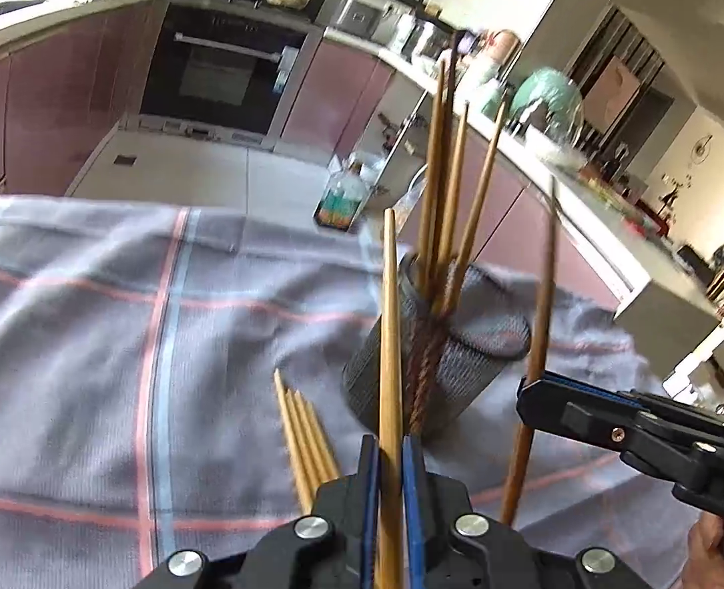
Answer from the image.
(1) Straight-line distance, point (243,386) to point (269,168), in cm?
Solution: The distance is about 206.7cm.
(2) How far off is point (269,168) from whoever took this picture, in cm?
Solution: Somewhere near 211.6cm.
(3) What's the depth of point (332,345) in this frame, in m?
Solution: Point (332,345) sits about 0.287m away.
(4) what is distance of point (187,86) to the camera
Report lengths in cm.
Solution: I'd say 187.1cm.
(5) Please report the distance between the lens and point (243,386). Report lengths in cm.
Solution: Roughly 23.2cm.
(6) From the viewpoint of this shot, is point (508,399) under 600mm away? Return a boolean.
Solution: True
